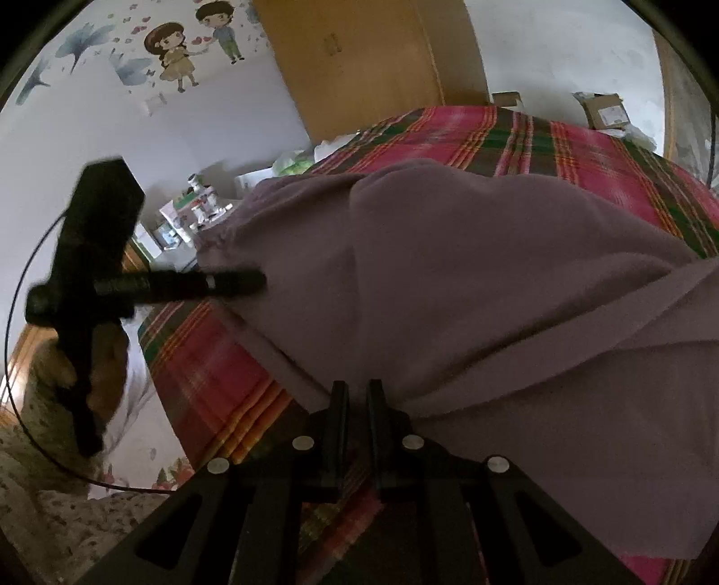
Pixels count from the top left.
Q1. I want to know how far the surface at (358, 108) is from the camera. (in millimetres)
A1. About 949 millimetres.

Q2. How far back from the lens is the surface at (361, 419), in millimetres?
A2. 126 millimetres, roughly.

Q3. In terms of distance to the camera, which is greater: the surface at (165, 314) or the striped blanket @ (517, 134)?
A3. The striped blanket @ (517, 134) sits farther back.

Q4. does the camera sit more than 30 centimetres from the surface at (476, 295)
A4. no

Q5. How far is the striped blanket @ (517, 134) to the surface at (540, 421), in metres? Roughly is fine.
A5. 0.45 metres or so.

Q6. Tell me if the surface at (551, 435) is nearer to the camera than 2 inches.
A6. no

